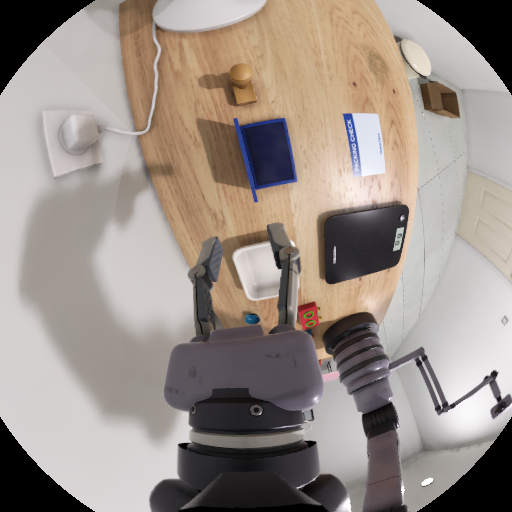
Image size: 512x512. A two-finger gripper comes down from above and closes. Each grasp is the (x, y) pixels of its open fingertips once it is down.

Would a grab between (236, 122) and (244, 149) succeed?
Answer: No

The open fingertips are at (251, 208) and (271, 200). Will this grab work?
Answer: No

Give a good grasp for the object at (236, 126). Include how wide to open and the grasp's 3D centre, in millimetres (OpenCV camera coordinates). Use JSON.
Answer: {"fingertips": [[236, 161], [256, 157]], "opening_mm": 27, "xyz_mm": [-13, -129, 220]}

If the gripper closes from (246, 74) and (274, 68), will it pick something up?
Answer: No

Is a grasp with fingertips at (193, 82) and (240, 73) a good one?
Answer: No

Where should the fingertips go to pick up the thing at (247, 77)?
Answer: [[223, 81], [259, 78]]

